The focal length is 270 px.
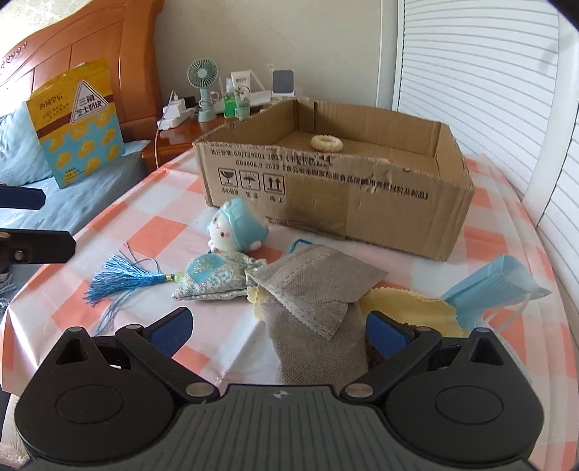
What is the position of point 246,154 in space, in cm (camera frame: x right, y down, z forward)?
(-3.7, -7.1, 22.5)

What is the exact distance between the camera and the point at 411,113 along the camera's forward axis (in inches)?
30.89

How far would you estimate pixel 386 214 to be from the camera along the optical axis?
0.208 m

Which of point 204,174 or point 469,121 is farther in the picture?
point 469,121

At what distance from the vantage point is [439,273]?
20.6cm

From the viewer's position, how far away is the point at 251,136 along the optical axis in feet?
1.089

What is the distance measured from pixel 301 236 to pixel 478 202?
0.812 feet

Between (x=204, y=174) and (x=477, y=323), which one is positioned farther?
(x=204, y=174)

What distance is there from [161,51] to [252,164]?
0.943 m

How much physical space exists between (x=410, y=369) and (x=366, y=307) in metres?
0.103

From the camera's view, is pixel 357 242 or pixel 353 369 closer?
pixel 353 369

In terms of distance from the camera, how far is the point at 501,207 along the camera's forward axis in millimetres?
284

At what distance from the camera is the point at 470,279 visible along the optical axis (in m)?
0.127

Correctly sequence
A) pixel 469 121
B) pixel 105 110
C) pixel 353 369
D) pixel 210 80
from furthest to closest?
pixel 210 80, pixel 105 110, pixel 469 121, pixel 353 369

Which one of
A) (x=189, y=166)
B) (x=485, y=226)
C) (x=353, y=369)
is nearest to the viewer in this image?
(x=353, y=369)

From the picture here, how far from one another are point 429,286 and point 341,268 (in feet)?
0.270

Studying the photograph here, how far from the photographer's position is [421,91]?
690 millimetres

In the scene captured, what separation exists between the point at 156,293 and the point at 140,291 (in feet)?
0.055

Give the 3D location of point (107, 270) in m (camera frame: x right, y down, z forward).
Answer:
(-0.178, 0.032, 0.220)

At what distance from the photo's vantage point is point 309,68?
2.828 feet

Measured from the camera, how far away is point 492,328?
15.3 cm

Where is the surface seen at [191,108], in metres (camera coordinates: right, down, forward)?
(-0.332, -0.439, 0.808)

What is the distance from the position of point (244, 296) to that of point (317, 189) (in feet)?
0.341
